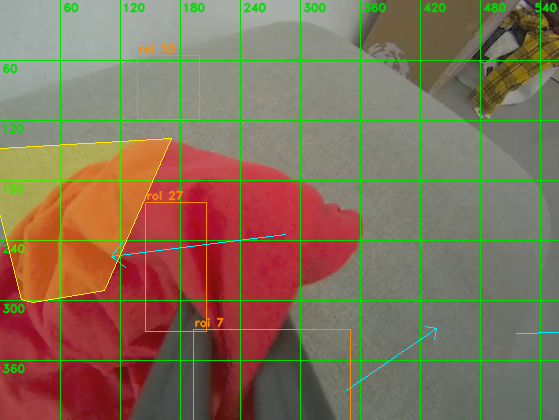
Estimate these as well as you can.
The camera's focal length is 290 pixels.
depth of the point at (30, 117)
Approximately 9.2 inches.
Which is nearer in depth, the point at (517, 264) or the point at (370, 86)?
The point at (517, 264).
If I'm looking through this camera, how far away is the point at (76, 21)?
Approximately 13.5 inches.
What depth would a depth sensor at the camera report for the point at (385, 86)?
Approximately 16.4 inches.
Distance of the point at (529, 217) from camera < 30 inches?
Yes.
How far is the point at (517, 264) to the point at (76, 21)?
Approximately 23.4 inches.
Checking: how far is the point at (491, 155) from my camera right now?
Approximately 15.7 inches.
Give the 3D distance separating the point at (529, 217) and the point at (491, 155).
Approximately 3.6 inches.
